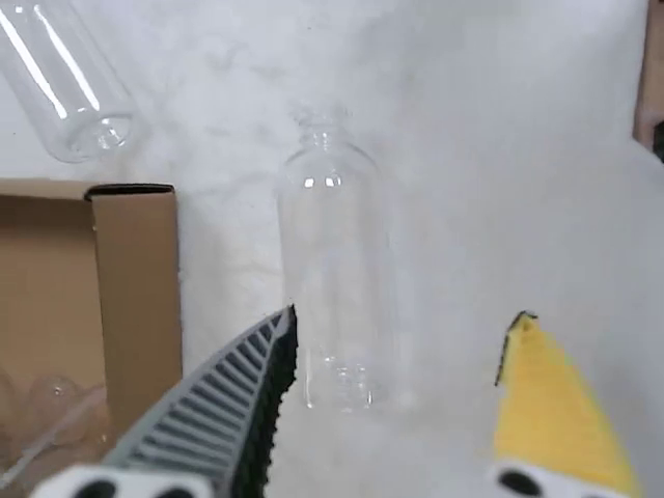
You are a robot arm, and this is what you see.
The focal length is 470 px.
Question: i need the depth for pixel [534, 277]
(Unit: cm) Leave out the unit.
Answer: 19.0

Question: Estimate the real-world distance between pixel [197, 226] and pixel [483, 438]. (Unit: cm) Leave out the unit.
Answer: 16.2

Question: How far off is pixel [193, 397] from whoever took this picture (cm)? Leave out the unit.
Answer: 9.2

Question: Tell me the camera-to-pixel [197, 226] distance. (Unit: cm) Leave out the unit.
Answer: 22.8

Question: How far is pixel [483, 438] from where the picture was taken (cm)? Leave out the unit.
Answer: 20.1

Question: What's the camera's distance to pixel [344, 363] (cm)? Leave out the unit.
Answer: 21.4

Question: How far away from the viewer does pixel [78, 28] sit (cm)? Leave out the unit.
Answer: 23.3

